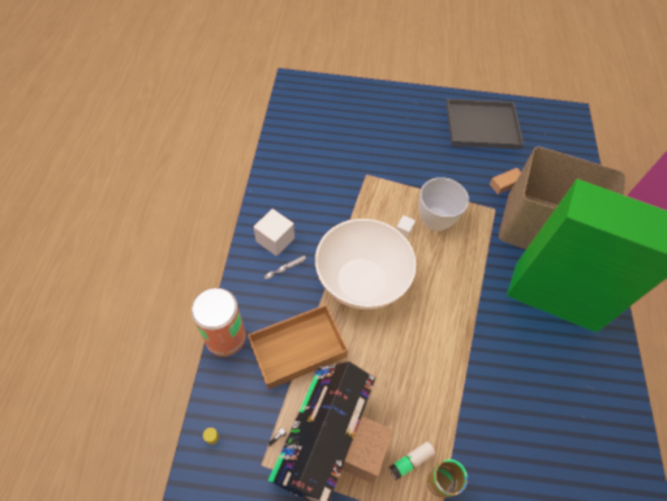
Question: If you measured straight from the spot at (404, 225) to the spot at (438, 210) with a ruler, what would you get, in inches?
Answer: approx. 3.6 inches

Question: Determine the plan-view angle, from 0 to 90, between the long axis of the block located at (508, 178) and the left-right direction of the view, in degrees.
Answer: approx. 27 degrees

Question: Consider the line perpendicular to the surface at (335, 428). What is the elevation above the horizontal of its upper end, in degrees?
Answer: approx. 62 degrees

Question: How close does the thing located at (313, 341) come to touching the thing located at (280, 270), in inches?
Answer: approx. 3.8 inches

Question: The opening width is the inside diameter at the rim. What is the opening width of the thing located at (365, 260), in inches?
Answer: approx. 6.4 inches

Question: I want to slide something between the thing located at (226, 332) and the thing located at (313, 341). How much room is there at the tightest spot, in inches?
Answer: approx. 0.3 inches

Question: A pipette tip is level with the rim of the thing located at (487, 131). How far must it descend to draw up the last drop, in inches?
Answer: approx. 0.5 inches

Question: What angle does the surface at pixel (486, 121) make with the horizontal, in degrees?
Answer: approx. 0 degrees

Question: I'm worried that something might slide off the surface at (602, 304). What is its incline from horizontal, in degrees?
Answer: approx. 90 degrees

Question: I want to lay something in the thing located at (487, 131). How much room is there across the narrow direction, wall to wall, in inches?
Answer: approx. 4.8 inches

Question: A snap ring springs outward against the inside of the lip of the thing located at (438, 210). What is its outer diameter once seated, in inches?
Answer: approx. 3.3 inches

